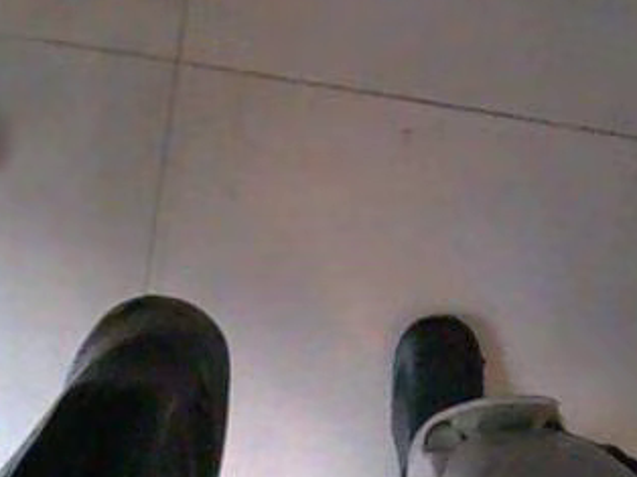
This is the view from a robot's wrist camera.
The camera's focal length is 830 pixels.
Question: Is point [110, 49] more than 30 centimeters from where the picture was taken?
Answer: yes

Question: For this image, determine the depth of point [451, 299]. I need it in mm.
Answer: about 596 millimeters

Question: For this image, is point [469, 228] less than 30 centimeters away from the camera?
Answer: no

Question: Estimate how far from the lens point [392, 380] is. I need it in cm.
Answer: about 60.4 centimeters

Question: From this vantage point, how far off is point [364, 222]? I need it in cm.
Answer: about 59.8 centimeters

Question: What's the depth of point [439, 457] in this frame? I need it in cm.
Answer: about 45.4 centimeters

